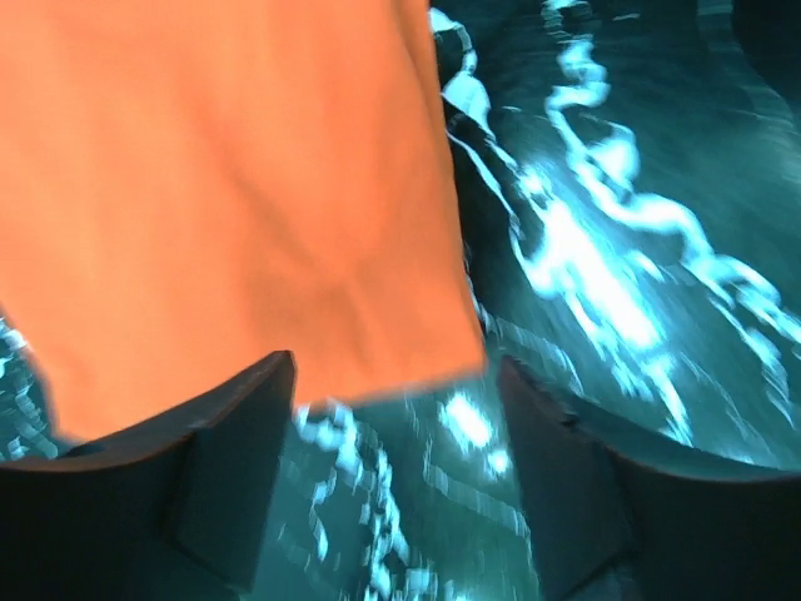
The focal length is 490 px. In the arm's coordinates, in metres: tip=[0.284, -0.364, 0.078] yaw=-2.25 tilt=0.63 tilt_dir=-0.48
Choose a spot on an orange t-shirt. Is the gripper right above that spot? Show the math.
Orange t-shirt: pixel (227, 182)
Going straight down, the gripper lands at: (410, 333)
Error right in the image ~ -0.070 m
Error up in the image ~ 0.055 m
Image right, in the arm's axes = (cos(yaw), sin(yaw)) = (cos(-2.25), sin(-2.25)) = (-0.628, -0.778)
Image up, in the arm's axes = (-sin(yaw), cos(yaw)) = (0.778, -0.628)
Move = error right * image right + error up * image up = -0.070 * (-0.628, -0.778) + 0.055 * (0.778, -0.628) = (0.087, 0.020) m
Target = tip + move = (0.284, -0.364) + (0.087, 0.020) = (0.371, -0.344) m
Distance to move = sqrt(0.087**2 + 0.020**2) = 0.089 m
Lined up (within 0.02 m)? 0.089 >= 0.02, so no
